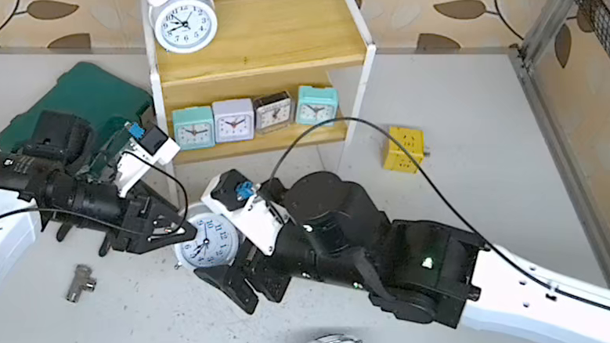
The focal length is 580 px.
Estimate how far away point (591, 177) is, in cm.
108.1
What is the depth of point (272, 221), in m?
0.58
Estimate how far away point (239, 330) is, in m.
0.87
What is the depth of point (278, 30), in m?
0.80
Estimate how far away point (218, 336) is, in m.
0.86
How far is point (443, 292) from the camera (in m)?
0.47
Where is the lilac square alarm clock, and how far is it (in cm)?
(234, 119), 86.0 cm
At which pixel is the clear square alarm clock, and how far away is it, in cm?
(272, 113), 87.5 cm
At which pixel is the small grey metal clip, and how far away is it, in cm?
(82, 279), 89.9 cm
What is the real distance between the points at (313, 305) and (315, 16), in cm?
43.8
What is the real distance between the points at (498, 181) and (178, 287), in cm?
59.9
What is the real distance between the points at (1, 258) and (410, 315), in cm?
35.9
